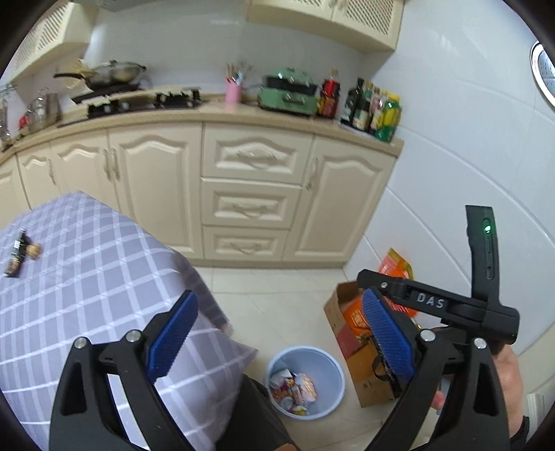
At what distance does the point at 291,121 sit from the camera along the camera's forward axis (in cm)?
67.9

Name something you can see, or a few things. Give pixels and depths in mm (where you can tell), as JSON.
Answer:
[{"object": "checked tabletop", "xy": [69, 298]}, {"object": "blue bin", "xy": [307, 381], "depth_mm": 652}]

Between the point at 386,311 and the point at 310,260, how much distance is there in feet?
3.536

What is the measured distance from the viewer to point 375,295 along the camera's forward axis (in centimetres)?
9.9

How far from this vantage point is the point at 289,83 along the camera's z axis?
26.75 inches

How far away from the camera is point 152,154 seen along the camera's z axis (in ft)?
2.159

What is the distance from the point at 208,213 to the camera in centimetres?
86.8

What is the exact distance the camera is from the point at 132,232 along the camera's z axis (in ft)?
0.771

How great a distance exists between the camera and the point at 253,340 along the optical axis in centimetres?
83.5

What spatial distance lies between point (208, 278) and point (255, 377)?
21.66 inches

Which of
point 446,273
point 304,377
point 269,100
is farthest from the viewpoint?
point 269,100

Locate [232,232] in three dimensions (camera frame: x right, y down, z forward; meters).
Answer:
(-0.208, 0.001, 0.953)

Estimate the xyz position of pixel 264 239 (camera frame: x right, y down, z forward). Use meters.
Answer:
(-0.066, 0.035, 1.010)

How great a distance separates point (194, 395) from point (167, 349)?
0.301 feet

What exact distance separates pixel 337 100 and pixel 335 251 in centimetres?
81.5

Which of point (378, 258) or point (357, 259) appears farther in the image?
point (357, 259)

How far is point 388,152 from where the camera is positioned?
0.788 m

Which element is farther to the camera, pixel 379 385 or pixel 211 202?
pixel 211 202
